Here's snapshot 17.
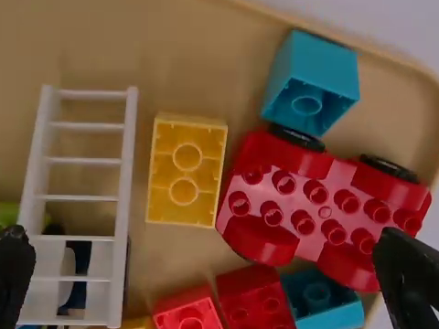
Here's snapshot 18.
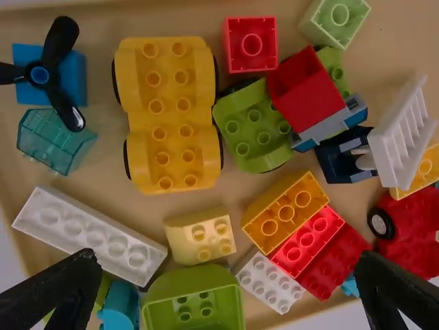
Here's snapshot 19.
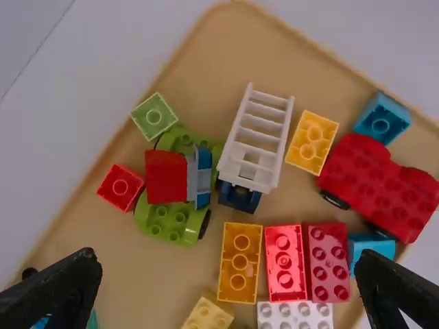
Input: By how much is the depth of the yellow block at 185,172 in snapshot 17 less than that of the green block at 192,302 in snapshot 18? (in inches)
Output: 1.5 inches.
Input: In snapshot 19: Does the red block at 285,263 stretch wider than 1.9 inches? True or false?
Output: False.
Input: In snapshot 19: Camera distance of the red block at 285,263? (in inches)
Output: Around 9.1 inches.
